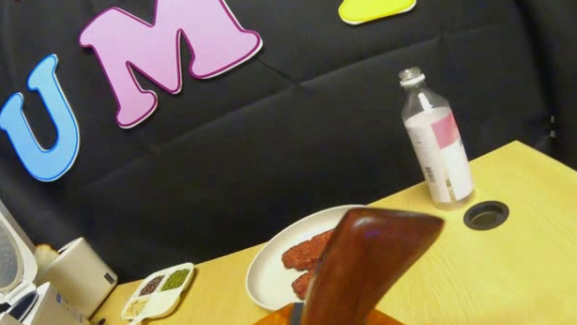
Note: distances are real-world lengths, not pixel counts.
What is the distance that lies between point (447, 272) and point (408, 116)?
0.627 feet

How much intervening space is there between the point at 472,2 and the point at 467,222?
1.631 feet

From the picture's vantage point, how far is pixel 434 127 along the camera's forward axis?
0.939ft

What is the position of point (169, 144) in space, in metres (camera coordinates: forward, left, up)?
(0.578, 0.243, 0.043)

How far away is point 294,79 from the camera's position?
0.52 m

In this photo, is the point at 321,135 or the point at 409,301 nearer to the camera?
the point at 409,301

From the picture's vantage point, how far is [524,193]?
0.26 metres

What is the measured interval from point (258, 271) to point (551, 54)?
2.395 feet

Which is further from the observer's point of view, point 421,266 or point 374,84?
point 374,84

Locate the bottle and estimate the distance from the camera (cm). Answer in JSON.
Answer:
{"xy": [438, 138], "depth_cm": 28.8}

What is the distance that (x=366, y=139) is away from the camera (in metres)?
0.54

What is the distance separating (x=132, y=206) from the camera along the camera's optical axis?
63.1 cm

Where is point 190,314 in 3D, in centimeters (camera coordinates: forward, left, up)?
(37.0, 15.0, -24.6)

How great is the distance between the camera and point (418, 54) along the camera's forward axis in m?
0.48

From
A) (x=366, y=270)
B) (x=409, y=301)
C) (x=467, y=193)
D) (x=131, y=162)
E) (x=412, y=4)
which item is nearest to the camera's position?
(x=366, y=270)

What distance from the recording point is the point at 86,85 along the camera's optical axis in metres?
0.55

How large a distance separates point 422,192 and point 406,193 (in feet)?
0.08

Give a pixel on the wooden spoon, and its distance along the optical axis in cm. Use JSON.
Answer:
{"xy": [367, 265], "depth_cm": 7.9}

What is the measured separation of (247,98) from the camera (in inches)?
21.13
